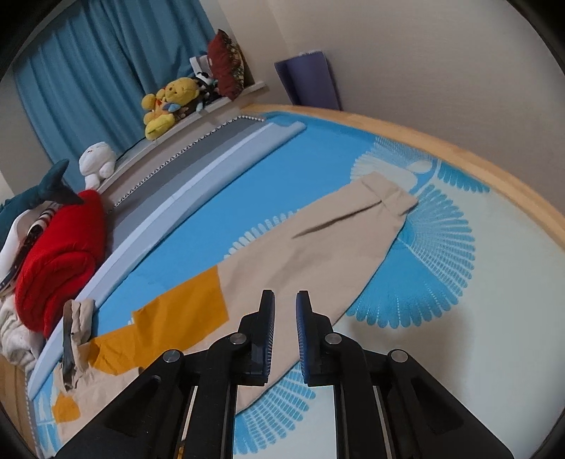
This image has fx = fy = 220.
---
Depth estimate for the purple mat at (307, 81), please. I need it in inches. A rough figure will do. 29 in
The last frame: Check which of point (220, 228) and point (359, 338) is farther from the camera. point (220, 228)
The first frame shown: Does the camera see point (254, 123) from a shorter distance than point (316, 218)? no
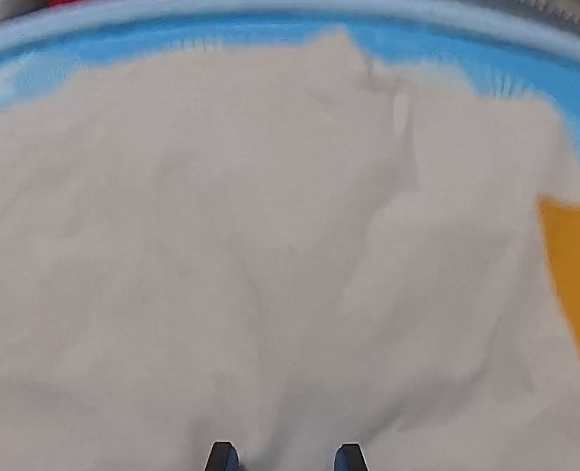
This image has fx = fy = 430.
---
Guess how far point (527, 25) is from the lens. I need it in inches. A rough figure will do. 26 in
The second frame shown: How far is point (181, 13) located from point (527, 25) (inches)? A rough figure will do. 24 in
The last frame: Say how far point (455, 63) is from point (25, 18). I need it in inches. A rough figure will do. 28 in
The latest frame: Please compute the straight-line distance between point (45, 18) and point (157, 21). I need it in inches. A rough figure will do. 9 in
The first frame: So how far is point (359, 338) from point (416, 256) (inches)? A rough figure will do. 5 in
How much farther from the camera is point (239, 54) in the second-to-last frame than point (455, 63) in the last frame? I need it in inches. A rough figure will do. 10 in
